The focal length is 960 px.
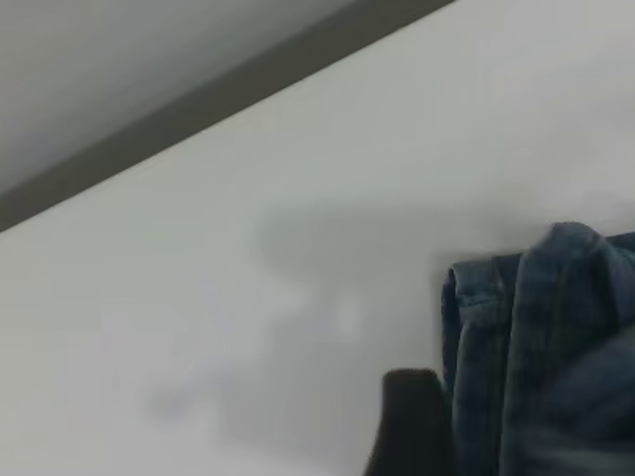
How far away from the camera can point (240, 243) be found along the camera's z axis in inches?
13.51

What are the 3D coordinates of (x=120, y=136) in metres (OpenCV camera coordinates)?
(-0.092, -0.048, 0.452)

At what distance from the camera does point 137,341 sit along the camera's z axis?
0.344 meters

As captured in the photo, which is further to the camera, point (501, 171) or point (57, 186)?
point (57, 186)

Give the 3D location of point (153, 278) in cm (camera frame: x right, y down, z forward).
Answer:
(-5.9, 1.4, 34.7)

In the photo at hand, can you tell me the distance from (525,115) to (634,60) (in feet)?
0.129

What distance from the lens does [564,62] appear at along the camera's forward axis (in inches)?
12.78

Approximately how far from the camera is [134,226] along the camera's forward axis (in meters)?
0.353

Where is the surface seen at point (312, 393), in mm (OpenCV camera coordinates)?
(-2, 53, 330)

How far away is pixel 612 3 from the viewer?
0.326 meters

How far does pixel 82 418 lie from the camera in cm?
34.2

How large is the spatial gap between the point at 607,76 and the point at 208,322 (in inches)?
6.28

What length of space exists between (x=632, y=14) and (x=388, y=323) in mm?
132

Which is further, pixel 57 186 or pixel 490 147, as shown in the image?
pixel 57 186

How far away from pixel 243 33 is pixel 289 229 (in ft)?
0.423

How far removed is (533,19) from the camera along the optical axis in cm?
33.0

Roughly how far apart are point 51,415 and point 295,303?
95 mm

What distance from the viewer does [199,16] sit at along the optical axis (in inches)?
16.54

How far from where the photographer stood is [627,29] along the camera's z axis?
323 mm

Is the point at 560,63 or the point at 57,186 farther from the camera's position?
the point at 57,186

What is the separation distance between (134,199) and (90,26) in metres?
0.099
